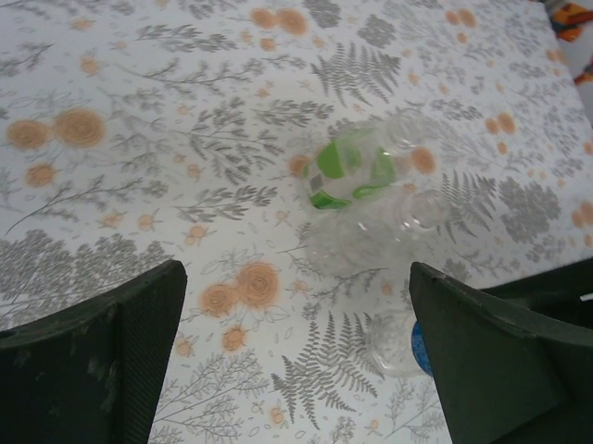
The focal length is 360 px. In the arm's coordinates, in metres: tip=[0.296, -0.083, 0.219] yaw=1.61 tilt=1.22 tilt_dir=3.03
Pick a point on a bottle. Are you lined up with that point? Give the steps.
Bottle: at (396, 351)
Spot straight below the gripper: (210, 309)
Gap right in the picture ~ 0.208 m
Gap up in the picture ~ -0.037 m
Picture right, in the arm's axes = (cos(yaw), sin(yaw)) = (cos(1.61), sin(1.61)) = (-0.039, 0.999)
Picture up, in the arm's axes = (-sin(yaw), cos(yaw)) = (-0.999, -0.039)
Move = gap right * picture right + gap up * picture up = 0.208 * (-0.039, 0.999) + (-0.037) * (-0.999, -0.039) = (0.029, 0.209) m
New position = tip + move = (0.296, -0.083) + (0.029, 0.209) = (0.325, 0.126) m
Length of the move = sqrt(0.029**2 + 0.209**2) = 0.211 m
Lined up (within 0.02 m)? 0.211 >= 0.02, so no
